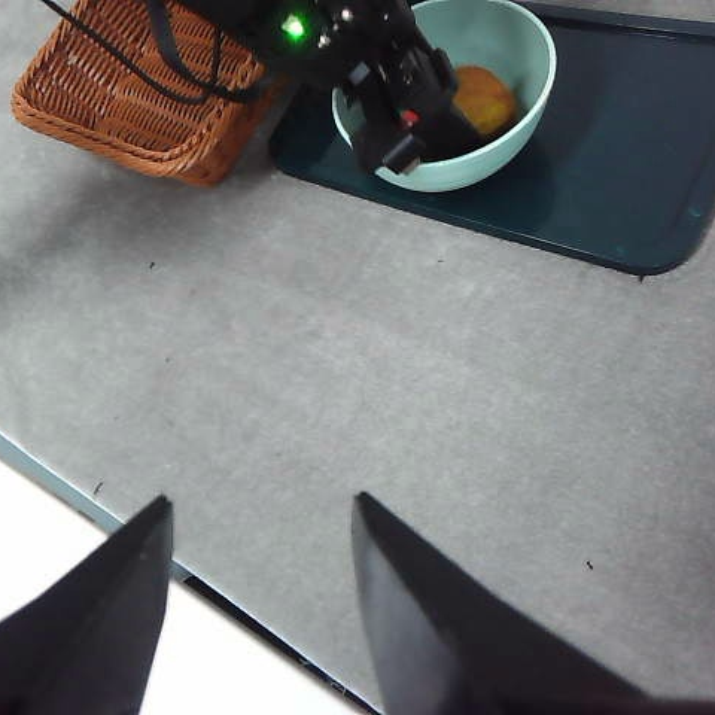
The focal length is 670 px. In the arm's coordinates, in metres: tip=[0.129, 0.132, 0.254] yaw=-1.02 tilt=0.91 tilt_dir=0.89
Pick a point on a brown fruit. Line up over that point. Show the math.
Brown fruit: at (487, 103)
Where the gripper would land: (454, 629)
Gap right in the picture ~ 0.058 m
Gap up in the picture ~ 0.265 m
Picture right, in the arm's axes = (cos(yaw), sin(yaw)) = (cos(-1.02), sin(-1.02)) = (0.523, -0.852)
Picture up, in the arm's axes = (-sin(yaw), cos(yaw)) = (0.852, 0.523)
Move = gap right * picture right + gap up * picture up = 0.058 * (0.523, -0.852) + 0.265 * (0.852, 0.523) = (0.256, 0.089) m
Target = tip + move = (0.129, 0.132) + (0.256, 0.089) = (0.385, 0.221) m
Length of the move = sqrt(0.256**2 + 0.089**2) = 0.271 m
Lined up already (within 0.02 m)? 0.271 >= 0.02, so no
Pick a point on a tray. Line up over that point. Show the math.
Tray: at (612, 186)
Where the gripper would land: (454, 629)
Gap right in the picture ~ 0.113 m
Gap up in the picture ~ 0.223 m
Picture right, in the arm's axes = (cos(yaw), sin(yaw)) = (cos(-1.02), sin(-1.02)) = (0.523, -0.852)
Picture up, in the arm's axes = (-sin(yaw), cos(yaw)) = (0.852, 0.523)
Move = gap right * picture right + gap up * picture up = 0.113 * (0.523, -0.852) + 0.223 * (0.852, 0.523) = (0.249, 0.020) m
Target = tip + move = (0.129, 0.132) + (0.249, 0.020) = (0.378, 0.152) m
Length of the move = sqrt(0.249**2 + 0.020**2) = 0.250 m
Lined up already (within 0.02 m)? 0.250 >= 0.02, so no
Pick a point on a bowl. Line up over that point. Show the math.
Bowl: at (496, 36)
Where the gripper would land: (454, 629)
Gap right in the picture ~ 0.070 m
Gap up in the picture ~ 0.313 m
Picture right, in the arm's axes = (cos(yaw), sin(yaw)) = (cos(-1.02), sin(-1.02)) = (0.523, -0.852)
Picture up, in the arm's axes = (-sin(yaw), cos(yaw)) = (0.852, 0.523)
Move = gap right * picture right + gap up * picture up = 0.070 * (0.523, -0.852) + 0.313 * (0.852, 0.523) = (0.303, 0.104) m
Target = tip + move = (0.129, 0.132) + (0.303, 0.104) = (0.432, 0.236) m
Length of the move = sqrt(0.303**2 + 0.104**2) = 0.320 m
Lined up already (within 0.02 m)? 0.320 >= 0.02, so no
